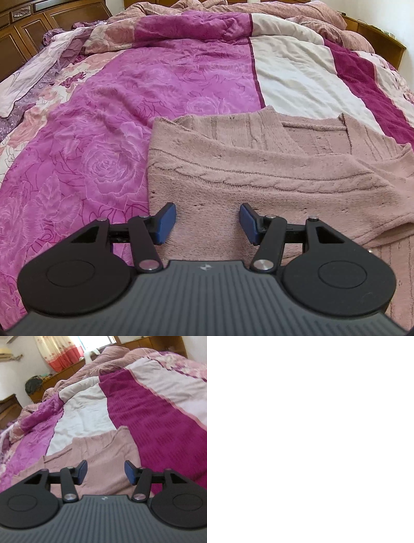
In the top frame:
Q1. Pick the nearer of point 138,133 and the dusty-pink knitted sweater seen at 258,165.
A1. the dusty-pink knitted sweater seen at 258,165

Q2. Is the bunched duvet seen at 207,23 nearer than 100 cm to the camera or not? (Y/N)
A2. Y

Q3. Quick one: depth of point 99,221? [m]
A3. 0.086 m

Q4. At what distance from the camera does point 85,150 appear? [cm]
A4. 22.6 cm

